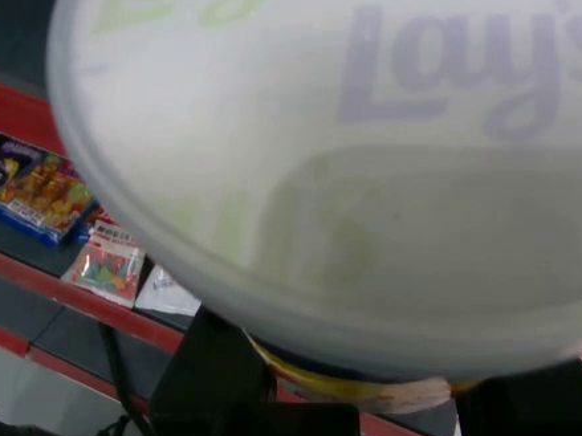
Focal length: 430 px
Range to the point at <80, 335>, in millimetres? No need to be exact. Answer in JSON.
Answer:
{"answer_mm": 1069}
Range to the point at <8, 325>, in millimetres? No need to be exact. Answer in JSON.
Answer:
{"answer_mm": 1085}
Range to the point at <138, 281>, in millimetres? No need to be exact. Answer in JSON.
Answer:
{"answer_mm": 707}
